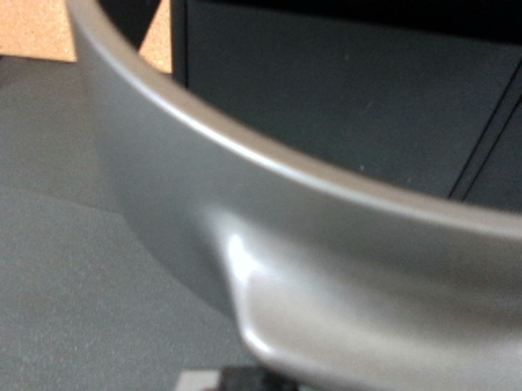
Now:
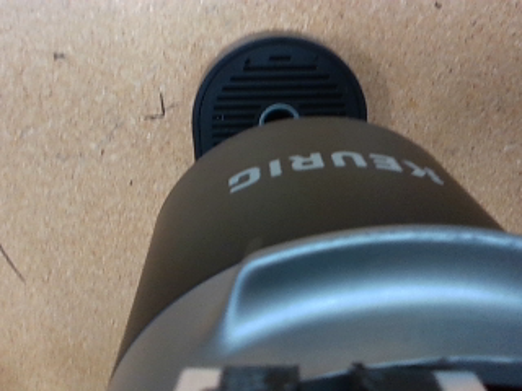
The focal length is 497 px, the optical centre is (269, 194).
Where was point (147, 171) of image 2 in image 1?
out of view
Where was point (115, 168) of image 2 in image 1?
out of view
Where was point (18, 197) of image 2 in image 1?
out of view
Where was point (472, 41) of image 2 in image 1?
out of view
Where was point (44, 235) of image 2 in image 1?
out of view
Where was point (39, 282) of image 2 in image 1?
out of view
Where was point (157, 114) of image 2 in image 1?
out of view
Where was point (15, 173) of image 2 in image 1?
out of view
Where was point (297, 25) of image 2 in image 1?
out of view
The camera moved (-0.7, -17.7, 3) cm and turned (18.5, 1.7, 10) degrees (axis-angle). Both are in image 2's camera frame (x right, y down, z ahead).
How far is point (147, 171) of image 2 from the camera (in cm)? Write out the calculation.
Same point in image 1: out of view, so can't triangulate
Depth ≈ 38.0 cm
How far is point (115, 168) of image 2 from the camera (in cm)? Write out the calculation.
Same point in image 1: out of view, so can't triangulate
Depth ≈ 37.7 cm
